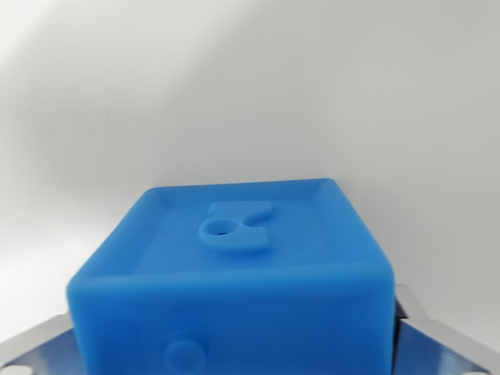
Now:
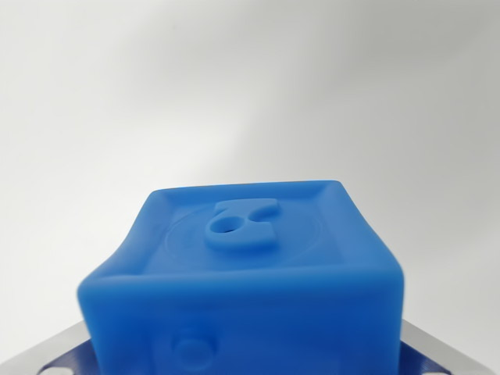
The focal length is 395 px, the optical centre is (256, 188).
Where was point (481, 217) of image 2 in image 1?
out of view
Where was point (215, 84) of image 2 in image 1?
out of view
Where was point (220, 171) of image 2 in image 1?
out of view
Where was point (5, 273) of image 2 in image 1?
out of view
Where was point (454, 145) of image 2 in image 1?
out of view
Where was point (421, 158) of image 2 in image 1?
out of view
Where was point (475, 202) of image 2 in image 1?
out of view
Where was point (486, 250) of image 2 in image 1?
out of view
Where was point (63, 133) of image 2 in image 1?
out of view
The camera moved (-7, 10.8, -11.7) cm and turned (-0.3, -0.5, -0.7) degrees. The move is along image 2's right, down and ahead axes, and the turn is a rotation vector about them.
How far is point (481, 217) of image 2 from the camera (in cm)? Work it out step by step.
Match in image 1: out of view, so can't triangulate
Estimated depth ~ 26.8 cm
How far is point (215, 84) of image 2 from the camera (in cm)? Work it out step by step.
Match in image 1: out of view, so can't triangulate
Estimated depth ~ 24.3 cm
